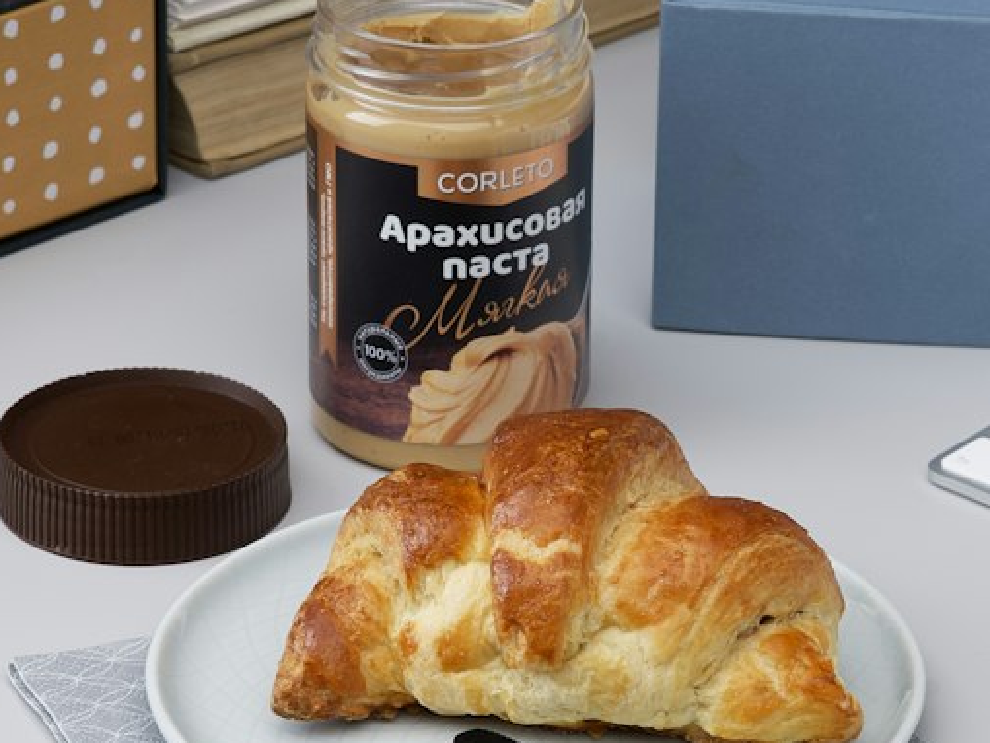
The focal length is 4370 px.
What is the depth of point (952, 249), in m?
1.112
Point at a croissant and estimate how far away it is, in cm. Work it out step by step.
Position in the image: (574, 598)
Edges: (318, 580), (837, 615)
Size in pixels = sqrt((837 - 318)^2 + (615 - 580)^2) = 520 px
Real size ≈ 11.1 cm
Distance = focal length * real size / size in pixels = 4370 * 11.1 / 520 = 93.3 cm
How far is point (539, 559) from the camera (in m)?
0.926
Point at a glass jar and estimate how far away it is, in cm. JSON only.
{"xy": [448, 199], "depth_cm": 102.1}
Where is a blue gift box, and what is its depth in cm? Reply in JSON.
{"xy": [848, 107], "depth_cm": 109.5}
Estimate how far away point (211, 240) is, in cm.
117.2
